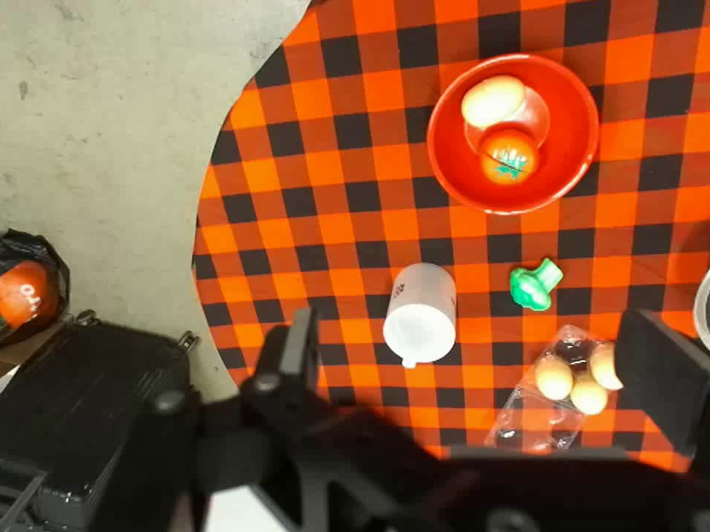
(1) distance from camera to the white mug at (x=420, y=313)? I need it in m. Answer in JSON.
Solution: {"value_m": 0.615}
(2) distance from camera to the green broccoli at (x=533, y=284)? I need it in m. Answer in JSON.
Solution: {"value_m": 0.648}
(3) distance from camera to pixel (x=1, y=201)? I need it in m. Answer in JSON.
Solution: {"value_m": 1.693}
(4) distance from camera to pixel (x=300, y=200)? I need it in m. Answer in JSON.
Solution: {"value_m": 0.690}
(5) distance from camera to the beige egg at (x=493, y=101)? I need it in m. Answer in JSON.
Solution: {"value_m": 0.539}
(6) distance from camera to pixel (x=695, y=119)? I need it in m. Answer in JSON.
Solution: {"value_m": 0.548}
